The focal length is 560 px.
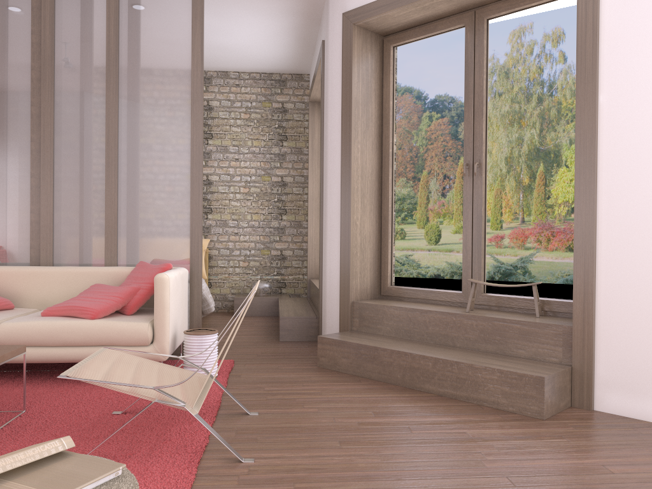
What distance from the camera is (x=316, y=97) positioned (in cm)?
702

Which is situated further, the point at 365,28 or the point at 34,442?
the point at 365,28

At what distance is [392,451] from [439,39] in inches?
128

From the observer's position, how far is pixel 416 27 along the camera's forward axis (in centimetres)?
467

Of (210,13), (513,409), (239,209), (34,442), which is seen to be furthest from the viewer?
(239,209)

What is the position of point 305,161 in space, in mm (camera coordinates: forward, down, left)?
(7701, -1133, 274)

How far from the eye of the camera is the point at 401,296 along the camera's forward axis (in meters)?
4.75

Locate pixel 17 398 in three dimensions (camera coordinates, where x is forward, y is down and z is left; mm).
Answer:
(3380, 924, 1847)

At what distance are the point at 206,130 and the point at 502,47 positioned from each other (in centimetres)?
450

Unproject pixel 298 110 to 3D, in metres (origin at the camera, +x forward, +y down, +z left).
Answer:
(7.68, -1.82, 0.38)

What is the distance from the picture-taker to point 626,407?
3.20 metres

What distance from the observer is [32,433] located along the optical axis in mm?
2789

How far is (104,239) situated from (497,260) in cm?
320

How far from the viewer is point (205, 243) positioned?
745cm

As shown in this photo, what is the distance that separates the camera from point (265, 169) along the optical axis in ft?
25.1

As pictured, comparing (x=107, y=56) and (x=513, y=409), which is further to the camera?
(x=107, y=56)

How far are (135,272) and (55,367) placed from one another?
90 cm

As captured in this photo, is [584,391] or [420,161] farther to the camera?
[420,161]

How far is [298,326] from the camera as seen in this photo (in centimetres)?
547

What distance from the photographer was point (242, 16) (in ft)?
18.7

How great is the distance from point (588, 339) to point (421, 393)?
1.06 meters

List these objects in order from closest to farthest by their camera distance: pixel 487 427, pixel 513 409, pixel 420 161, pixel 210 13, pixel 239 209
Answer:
pixel 487 427, pixel 513 409, pixel 420 161, pixel 210 13, pixel 239 209

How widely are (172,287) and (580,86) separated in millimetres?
2896
